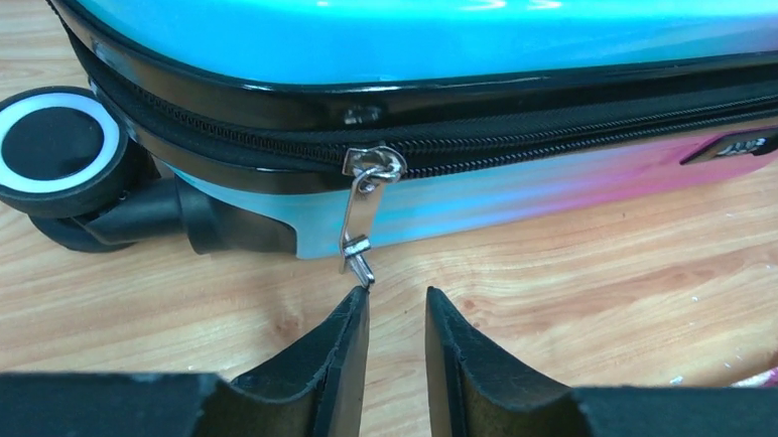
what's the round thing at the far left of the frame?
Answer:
A black wheel with a pale ring
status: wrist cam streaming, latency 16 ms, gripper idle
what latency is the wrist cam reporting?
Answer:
16 ms
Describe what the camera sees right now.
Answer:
Two dark gripper fingers are near the zipper pull of a shiny blue and pink case with a wheel, lying on a wood-grain surface.
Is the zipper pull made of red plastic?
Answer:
No, the zipper pull is silver metal.
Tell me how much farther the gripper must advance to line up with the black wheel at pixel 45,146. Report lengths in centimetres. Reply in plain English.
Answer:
5.1 centimeters forward.
